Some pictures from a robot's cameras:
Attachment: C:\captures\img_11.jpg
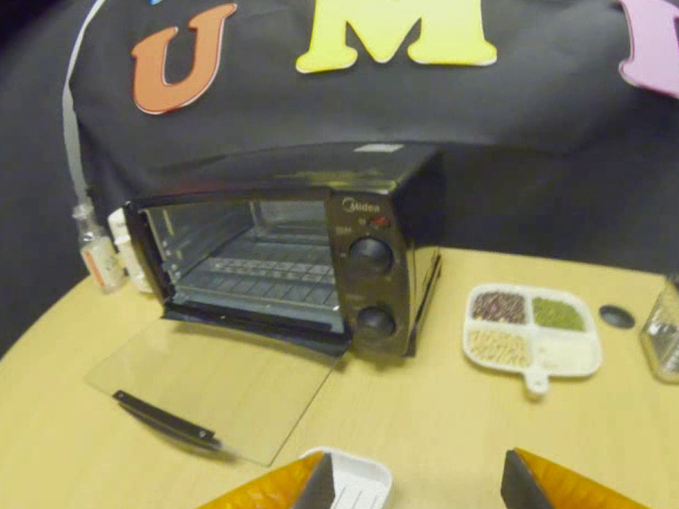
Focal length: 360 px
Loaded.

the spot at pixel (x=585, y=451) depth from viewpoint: 20.3 centimeters
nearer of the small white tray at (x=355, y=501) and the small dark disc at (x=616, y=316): The small white tray
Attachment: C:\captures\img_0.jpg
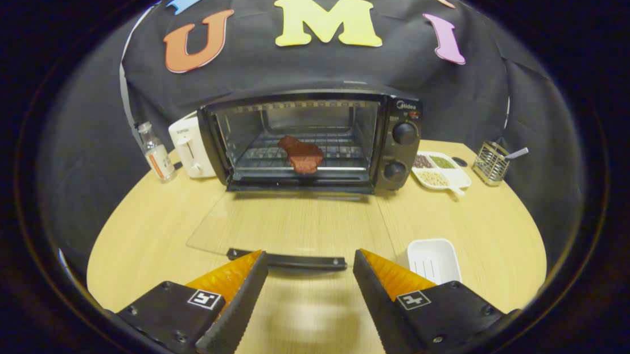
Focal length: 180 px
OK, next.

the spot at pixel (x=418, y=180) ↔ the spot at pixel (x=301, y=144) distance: 26.7 centimeters
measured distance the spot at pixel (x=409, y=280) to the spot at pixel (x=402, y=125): 21.8 centimeters
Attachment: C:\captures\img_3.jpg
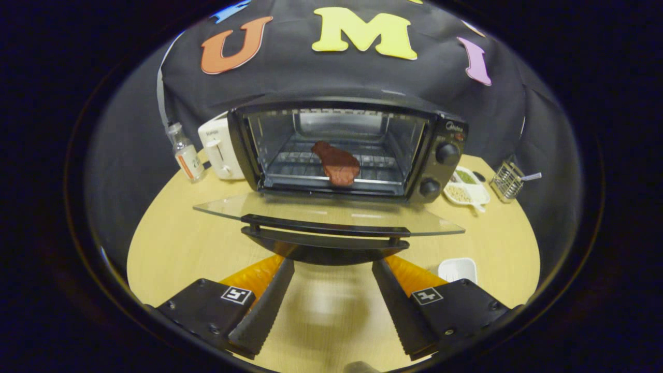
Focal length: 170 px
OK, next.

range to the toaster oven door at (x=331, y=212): 28.8 centimeters
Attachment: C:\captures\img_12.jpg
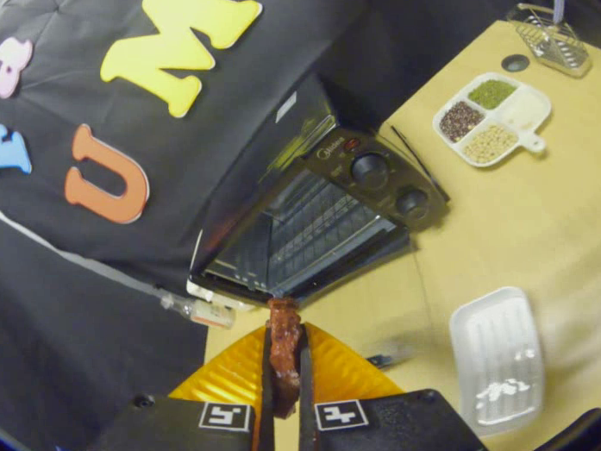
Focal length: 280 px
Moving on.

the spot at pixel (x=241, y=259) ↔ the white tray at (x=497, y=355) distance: 40.6 centimeters
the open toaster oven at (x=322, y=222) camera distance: 44.7 centimeters
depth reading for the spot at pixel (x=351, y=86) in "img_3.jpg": 43.7 centimeters
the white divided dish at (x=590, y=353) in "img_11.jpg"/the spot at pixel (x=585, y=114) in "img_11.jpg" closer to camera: The white divided dish at (x=590, y=353) in "img_11.jpg"
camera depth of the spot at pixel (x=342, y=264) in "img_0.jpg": 16.9 centimeters
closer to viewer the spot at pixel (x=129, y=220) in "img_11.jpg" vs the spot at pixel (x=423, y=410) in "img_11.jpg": The spot at pixel (x=423, y=410) in "img_11.jpg"
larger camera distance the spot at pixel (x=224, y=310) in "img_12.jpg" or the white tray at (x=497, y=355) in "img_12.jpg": The spot at pixel (x=224, y=310) in "img_12.jpg"
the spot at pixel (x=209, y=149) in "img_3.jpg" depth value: 27.3 centimeters
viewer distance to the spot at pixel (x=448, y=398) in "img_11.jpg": 29.4 centimeters
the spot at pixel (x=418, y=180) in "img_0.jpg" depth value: 36.2 centimeters
